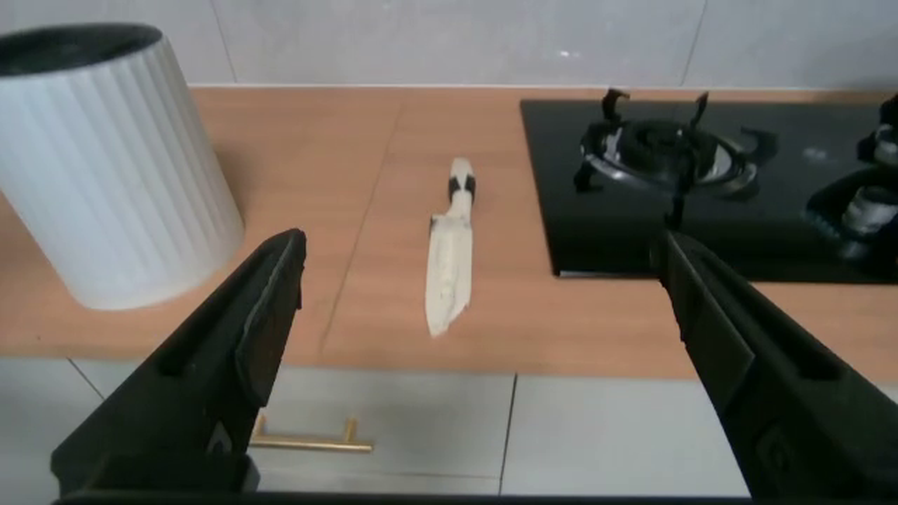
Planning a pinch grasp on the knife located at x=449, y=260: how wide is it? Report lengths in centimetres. 4.1 centimetres.
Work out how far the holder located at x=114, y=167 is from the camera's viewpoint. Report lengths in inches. 13.5 inches.
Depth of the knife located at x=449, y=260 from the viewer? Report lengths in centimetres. 42.0 centimetres.
